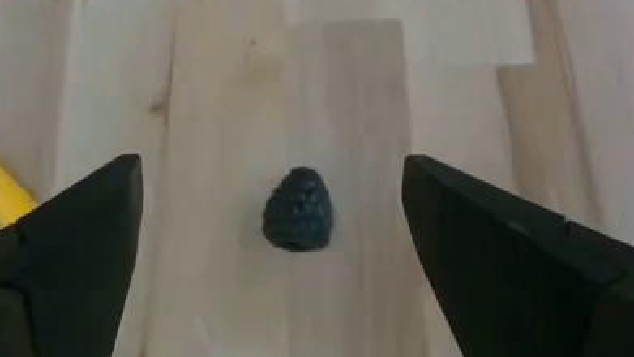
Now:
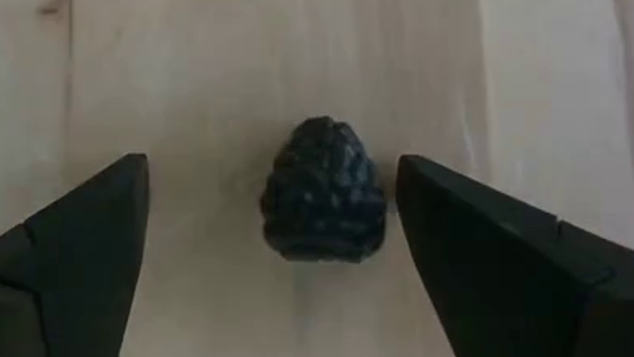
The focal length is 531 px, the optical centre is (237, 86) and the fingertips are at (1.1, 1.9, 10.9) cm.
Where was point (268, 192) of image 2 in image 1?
[264, 206]
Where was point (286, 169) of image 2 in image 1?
[275, 193]
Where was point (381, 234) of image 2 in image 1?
[329, 234]
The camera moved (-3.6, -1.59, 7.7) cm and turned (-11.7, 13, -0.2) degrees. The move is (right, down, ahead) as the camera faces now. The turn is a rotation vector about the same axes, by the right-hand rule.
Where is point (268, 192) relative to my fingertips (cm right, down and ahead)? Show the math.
Match in image 1: (264, 206)
Lens distortion: small
With the camera's turn undone = (264, 206) rotated by (11.7, -13, 0.2) degrees = (143, 96)
Parallax in x = 143 − 268 = -125 px
Pixels from centre = 143 − 237 = -94 px
Depth = (focal length × move right − pixels from centre × move ahead) ÷ parallax = (531 × (-3.6) − (-94) × 7.7) ÷ (-125) = (-1911.6 − (-723.8)) ÷ (-125) = -1187.8 ÷ (-125) = 9.5 cm
Right of the camera = (x − centre x) × depth ÷ focal length = (268 − 237) × 9.5 ÷ 531 = 0.6 cm
Down from the camera = (y − centre y) × depth ÷ focal length = (192 − 86) × 9.5 ÷ 531 = 1.9 cm
Offset = (right, down, depth) − fingertips = (0.6, 1.9, 9.5) − (1.1, 1.9, 10.9) = (-0.5, 0.0, -1.4) cm
Would the fingertips close on that exact spot? yes
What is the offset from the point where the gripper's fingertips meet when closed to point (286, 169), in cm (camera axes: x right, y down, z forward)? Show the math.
Match in image 1: (275, 193)
Lens distortion: small
With the camera's turn undone = (275, 193) rotated by (11.7, -13, 0.2) degrees = (154, 83)
Parallax in x = 154 − 286 = -132 px
Pixels from centre = 154 − 237 = -83 px
Depth = (focal length × move right − pixels from centre × move ahead) ÷ parallax = (531 × (-3.6) − (-83) × 7.7) ÷ (-132) = (-1911.6 − (-639.1)) ÷ (-132) = -1272.5 ÷ (-132) = 9.6 cm
Right of the camera = (x − centre x) × depth ÷ focal length = (286 − 237) × 9.6 ÷ 531 = 0.9 cm
Down from the camera = (y − centre y) × depth ÷ focal length = (169 − 86) × 9.6 ÷ 531 = 1.5 cm
Offset = (right, down, depth) − fingertips = (0.9, 1.5, 9.6) − (1.1, 1.9, 10.9) = (-0.2, -0.4, -1.3) cm
Would the fingertips close on that exact spot? yes
